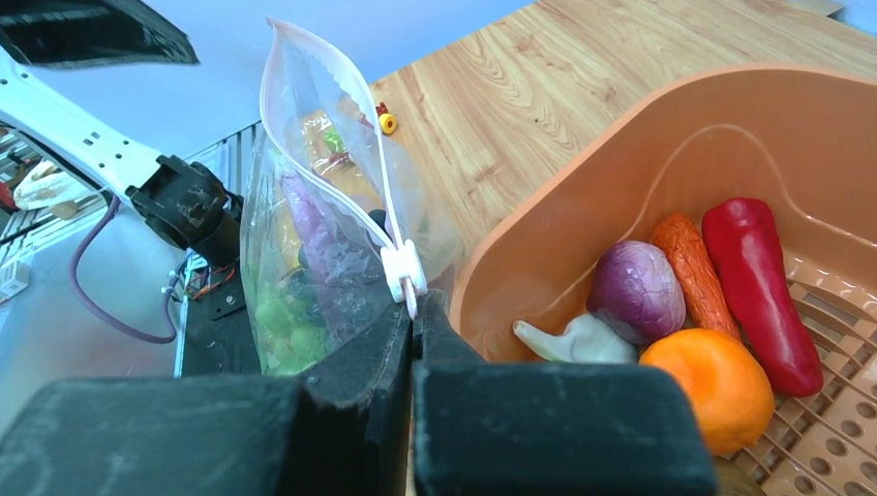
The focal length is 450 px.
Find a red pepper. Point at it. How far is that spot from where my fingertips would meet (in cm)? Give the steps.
Where the fingertips would meet: pixel (416, 299), depth ≈ 14.9 cm
Red pepper: pixel (741, 238), depth ≈ 31.1 cm
Ahead = object depth − fingertip depth = 31.1 − 14.9 = 16.2 cm
Right of the fingertips ≈ 22.3 cm
Down from the fingertips ≈ -2.3 cm
Total distance = √(ahead² + right² + down²) = √(16.2² + 22.3² + (-2.3)²) = 27.7 cm
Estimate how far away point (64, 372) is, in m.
0.57
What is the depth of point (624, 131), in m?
0.28
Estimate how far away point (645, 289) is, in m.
0.29
